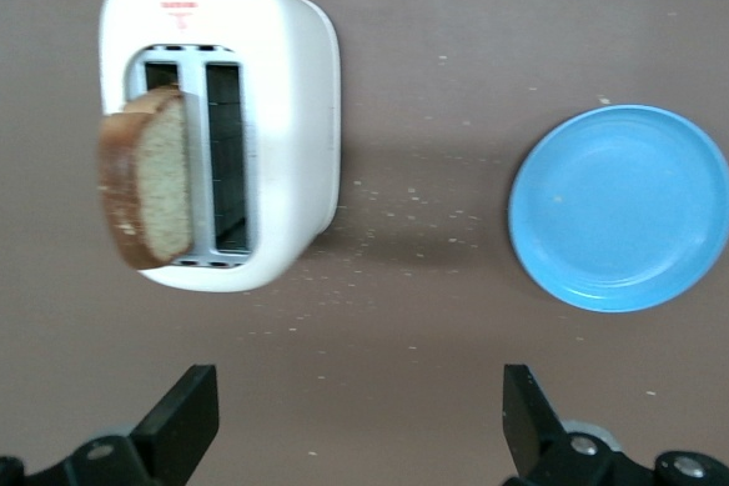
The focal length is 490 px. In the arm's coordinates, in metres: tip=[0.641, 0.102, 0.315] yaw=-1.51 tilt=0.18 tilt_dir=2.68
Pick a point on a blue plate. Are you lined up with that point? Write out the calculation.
Blue plate: at (622, 206)
Going straight down, the gripper lands at: (410, 175)
Error right in the picture ≈ 0.203 m
Error up in the picture ≈ -0.029 m
Picture right, in the arm's axes = (cos(yaw), sin(yaw)) = (cos(-1.51), sin(-1.51)) = (0.061, -0.998)
Picture up, in the arm's axes = (-sin(yaw), cos(yaw)) = (0.998, 0.061)
Move = error right · picture right + error up · picture up = 0.203 · (0.061, -0.998) + (-0.029) · (0.998, 0.061) = (-0.017, -0.204) m
Goal = tip + move = (0.641, 0.102) + (-0.017, -0.204) = (0.624, -0.102) m
Length of the move = √((-0.017)² + (-0.204)²) = 0.205 m
Lined up (within 0.02 m)? 0.205 ≥ 0.02, so no
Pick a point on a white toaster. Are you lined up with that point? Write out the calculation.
White toaster: at (288, 136)
Going straight down, the gripper lands at: (410, 175)
Error right in the picture ≈ -0.072 m
Error up in the picture ≈ 0.059 m
Picture right, in the arm's axes = (cos(yaw), sin(yaw)) = (cos(-1.51), sin(-1.51)) = (0.061, -0.998)
Picture up, in the arm's axes = (-sin(yaw), cos(yaw)) = (0.998, 0.061)
Move = error right · picture right + error up · picture up = -0.072 · (0.061, -0.998) + 0.059 · (0.998, 0.061) = (0.054, 0.075) m
Goal = tip + move = (0.641, 0.102) + (0.054, 0.075) = (0.695, 0.177) m
Length of the move = √(0.054² + 0.075²) = 0.092 m
Lined up (within 0.02 m)? 0.092 ≥ 0.02, so no
